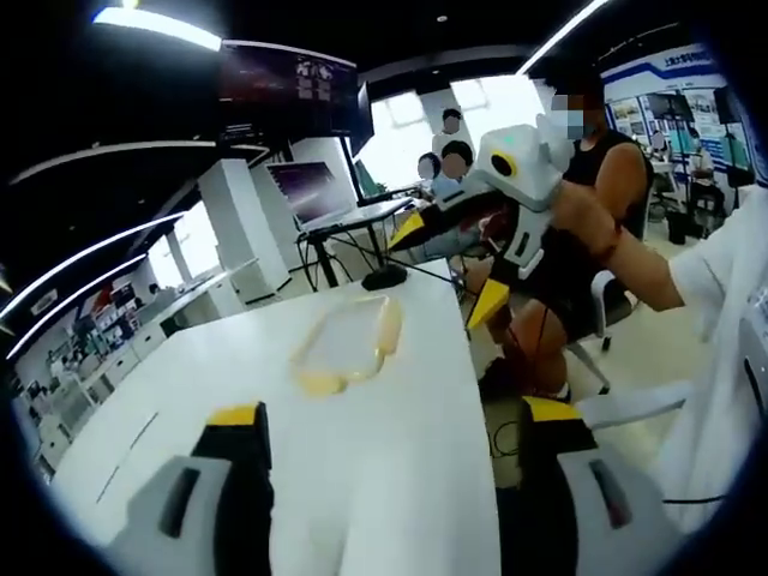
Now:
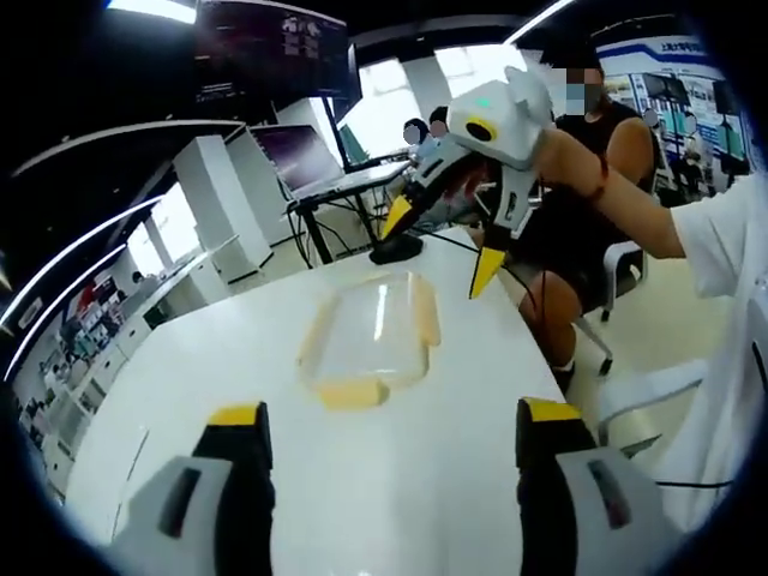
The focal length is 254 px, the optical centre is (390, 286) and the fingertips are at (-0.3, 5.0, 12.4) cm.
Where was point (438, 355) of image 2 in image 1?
[392, 362]
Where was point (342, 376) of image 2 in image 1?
[319, 371]
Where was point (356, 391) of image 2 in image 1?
[324, 382]
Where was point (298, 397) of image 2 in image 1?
[284, 386]
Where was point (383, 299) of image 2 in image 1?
[363, 317]
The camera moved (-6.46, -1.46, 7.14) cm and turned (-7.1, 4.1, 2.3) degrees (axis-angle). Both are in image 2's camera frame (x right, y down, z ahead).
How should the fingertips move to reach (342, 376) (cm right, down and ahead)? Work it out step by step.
Same point in image 1: (319, 371)
Lens distortion: too large to triangulate
Estimated depth ≈ 24.7 cm
Right of the camera ≈ -4.9 cm
Down from the camera ≈ 9.2 cm
Offset = (right, down, depth) - fingertips = (-4.9, 9.2, 24.7) - (-0.3, 5.0, 12.4) = (-4.6, 4.2, 12.3) cm
Is that point where the fingertips would close? no
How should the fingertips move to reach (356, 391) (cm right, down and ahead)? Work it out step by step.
Same point in image 1: (324, 382)
Lens distortion: too large to triangulate
Estimated depth ≈ 22.0 cm
Right of the camera ≈ -3.1 cm
Down from the camera ≈ 9.7 cm
Offset = (right, down, depth) - fingertips = (-3.1, 9.7, 22.0) - (-0.3, 5.0, 12.4) = (-2.8, 4.7, 9.6) cm
Is that point where the fingertips would close? no
